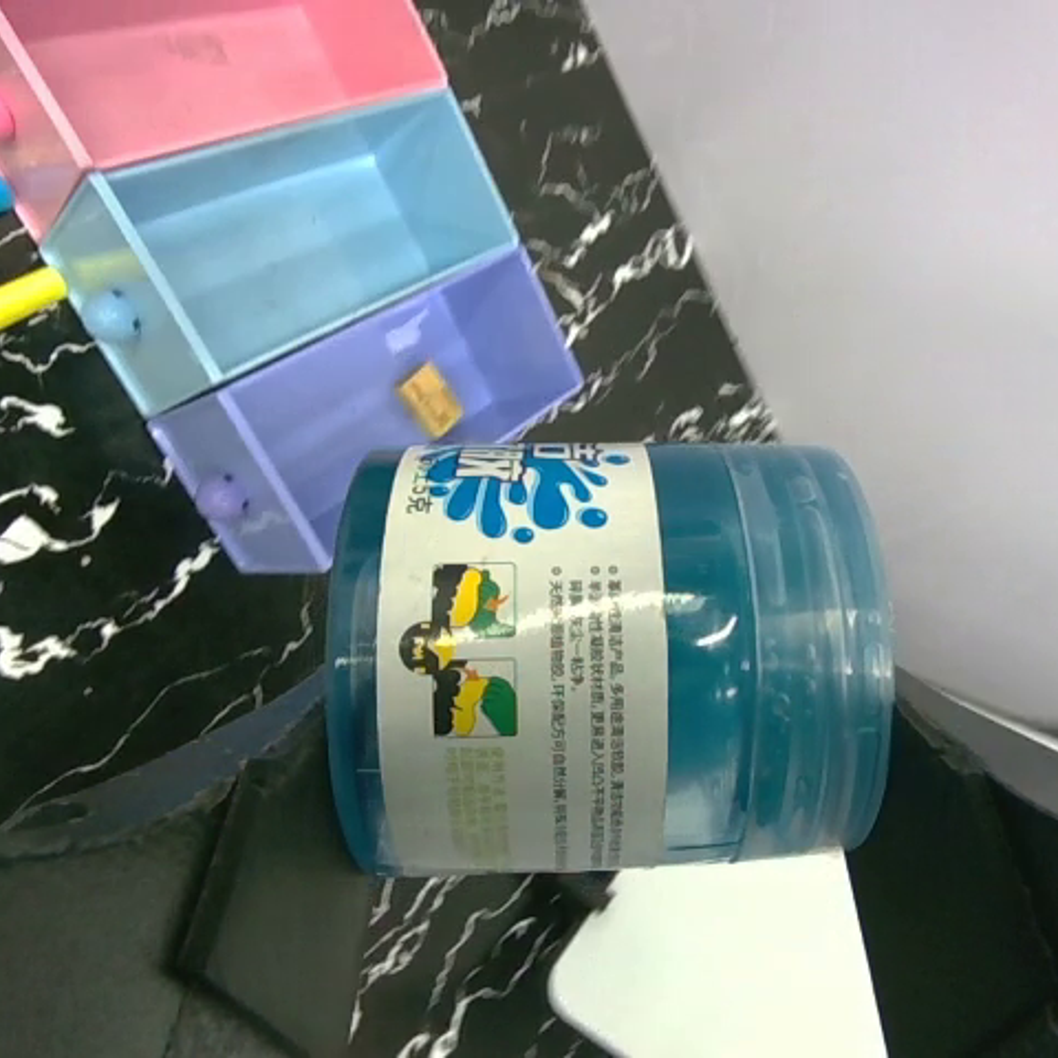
- In the frame, is the light blue end bin seen at (x=214, y=258) to the right or to the left of the white label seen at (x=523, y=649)?
(A) right
(B) left
- B
- Look at the white label. Is the light blue end bin seen at (x=214, y=258) closer to the camera than that, or farther?
(A) farther
(B) closer
- A
- If the robot picked up the light blue end bin seen at (x=214, y=258) and carried it over to the white label, would it move up or down in the image?
(A) up
(B) down
- B
- width of the white label less than 1.5 centimeters?
(A) No
(B) Yes
- A
